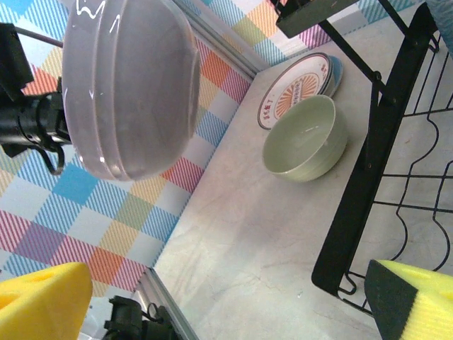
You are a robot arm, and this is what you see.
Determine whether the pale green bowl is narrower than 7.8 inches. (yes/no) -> yes
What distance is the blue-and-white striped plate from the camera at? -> 22 inches
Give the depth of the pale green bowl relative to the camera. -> 20 inches
